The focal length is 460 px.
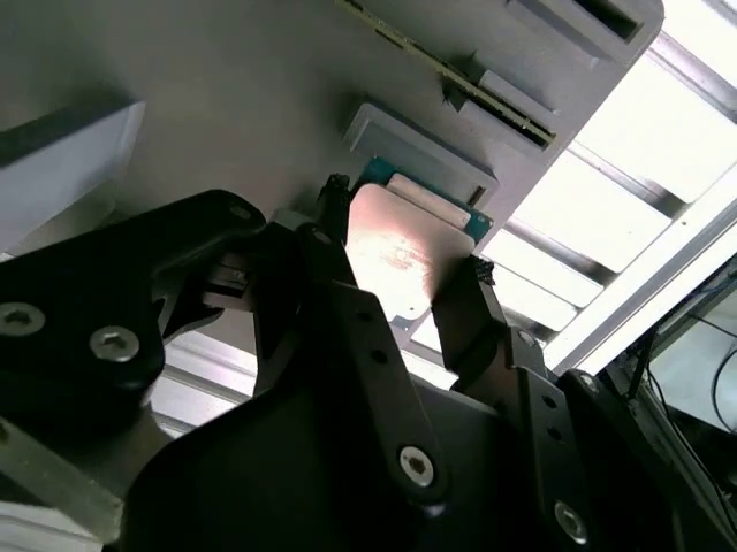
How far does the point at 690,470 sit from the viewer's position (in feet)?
3.124

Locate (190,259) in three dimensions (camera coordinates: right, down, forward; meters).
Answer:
(-0.035, -0.003, 0.091)

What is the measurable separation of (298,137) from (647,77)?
128mm

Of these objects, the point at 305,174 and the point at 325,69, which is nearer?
the point at 325,69

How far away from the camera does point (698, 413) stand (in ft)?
4.240

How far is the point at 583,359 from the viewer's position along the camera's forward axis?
0.236 metres

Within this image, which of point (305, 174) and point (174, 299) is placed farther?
point (305, 174)

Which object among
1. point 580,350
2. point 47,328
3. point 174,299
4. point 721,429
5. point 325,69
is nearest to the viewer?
point 47,328

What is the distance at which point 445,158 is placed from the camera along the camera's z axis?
161mm

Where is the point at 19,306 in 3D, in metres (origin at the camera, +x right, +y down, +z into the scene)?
(-0.048, 0.005, 0.063)

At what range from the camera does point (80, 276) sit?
0.072 meters

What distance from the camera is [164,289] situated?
0.088 metres

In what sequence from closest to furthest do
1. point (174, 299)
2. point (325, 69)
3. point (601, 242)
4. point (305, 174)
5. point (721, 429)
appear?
point (174, 299)
point (325, 69)
point (305, 174)
point (601, 242)
point (721, 429)

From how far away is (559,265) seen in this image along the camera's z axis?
20.5cm

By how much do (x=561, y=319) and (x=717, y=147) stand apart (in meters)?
0.095

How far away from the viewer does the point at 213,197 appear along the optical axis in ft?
0.348

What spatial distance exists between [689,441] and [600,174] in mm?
1698

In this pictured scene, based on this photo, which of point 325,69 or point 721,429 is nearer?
point 325,69

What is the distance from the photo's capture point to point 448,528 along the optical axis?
6.0 centimetres

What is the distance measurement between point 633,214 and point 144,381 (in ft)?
0.646

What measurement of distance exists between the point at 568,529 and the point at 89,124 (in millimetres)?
157

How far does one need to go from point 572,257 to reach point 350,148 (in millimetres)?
114

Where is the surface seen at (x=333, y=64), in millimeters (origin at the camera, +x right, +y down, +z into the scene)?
(-11, -71, 155)
